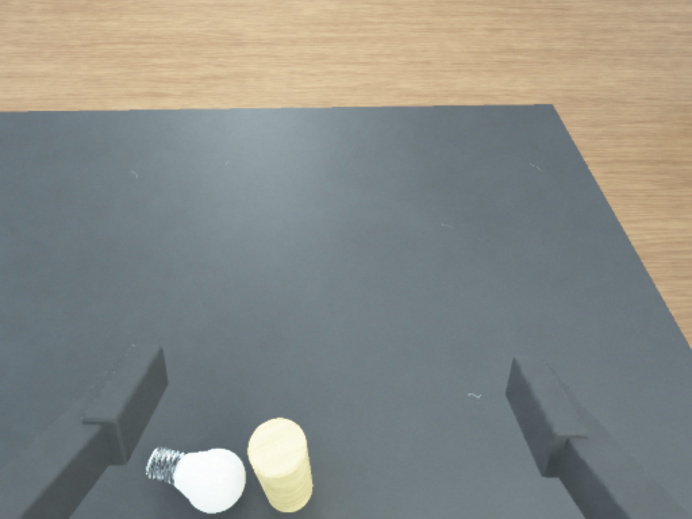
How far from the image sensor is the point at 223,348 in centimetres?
31.8

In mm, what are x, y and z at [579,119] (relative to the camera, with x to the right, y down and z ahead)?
(804, -482, 1626)

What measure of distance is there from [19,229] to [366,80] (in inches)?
61.57

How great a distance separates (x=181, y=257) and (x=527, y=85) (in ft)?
5.684

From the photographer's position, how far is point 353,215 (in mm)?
399

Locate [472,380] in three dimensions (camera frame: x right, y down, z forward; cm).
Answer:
(8.2, 7.9, 30.6)

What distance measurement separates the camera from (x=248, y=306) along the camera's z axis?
1.115 ft

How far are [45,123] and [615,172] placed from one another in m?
1.503

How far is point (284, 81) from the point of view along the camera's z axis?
1.752m

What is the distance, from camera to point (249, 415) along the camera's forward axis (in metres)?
0.289

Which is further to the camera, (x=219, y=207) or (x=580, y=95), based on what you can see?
(x=580, y=95)

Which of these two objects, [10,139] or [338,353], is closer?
[338,353]

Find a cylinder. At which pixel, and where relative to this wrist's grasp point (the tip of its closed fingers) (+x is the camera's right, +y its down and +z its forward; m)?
(281, 464), offset (-0.026, 0.060, 0.084)

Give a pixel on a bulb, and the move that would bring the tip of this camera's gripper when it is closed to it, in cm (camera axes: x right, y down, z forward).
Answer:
(200, 476), offset (-7.2, 8.2, 11.8)

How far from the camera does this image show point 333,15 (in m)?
2.103

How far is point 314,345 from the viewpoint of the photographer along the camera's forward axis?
12.62 inches

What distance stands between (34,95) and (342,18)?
1263 millimetres

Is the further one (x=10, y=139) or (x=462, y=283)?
(x=10, y=139)

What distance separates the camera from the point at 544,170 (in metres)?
0.439
